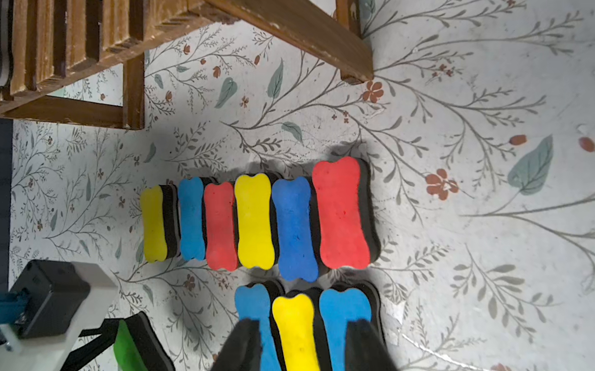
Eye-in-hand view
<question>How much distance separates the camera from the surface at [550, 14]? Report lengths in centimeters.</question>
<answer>approx. 18 centimeters</answer>
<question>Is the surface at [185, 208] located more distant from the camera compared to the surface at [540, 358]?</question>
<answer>yes</answer>
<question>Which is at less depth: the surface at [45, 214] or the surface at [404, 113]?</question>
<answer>the surface at [404, 113]</answer>
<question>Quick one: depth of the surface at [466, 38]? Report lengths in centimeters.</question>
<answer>approx. 21 centimeters</answer>
